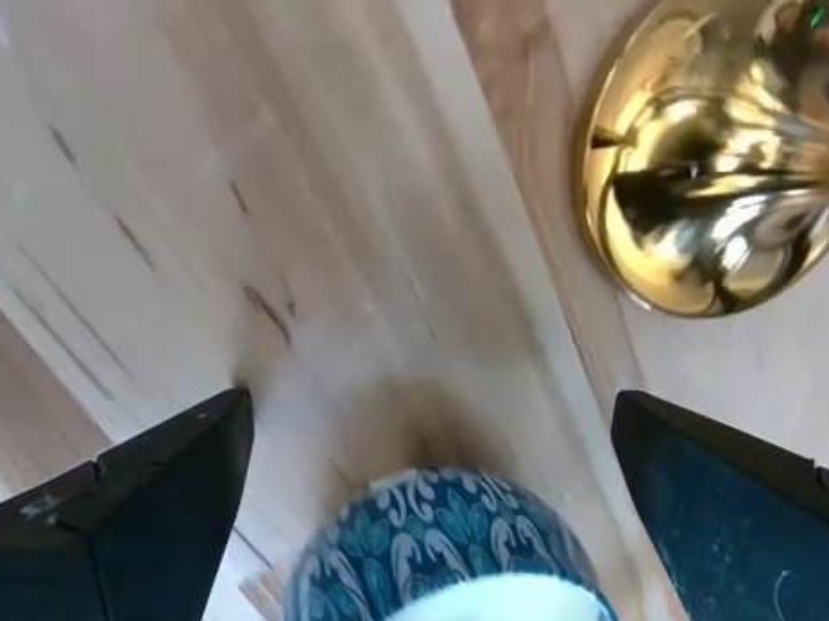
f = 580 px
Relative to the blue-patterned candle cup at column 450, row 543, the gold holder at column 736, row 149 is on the right in the image.
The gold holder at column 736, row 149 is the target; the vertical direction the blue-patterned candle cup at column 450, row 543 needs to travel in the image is up.
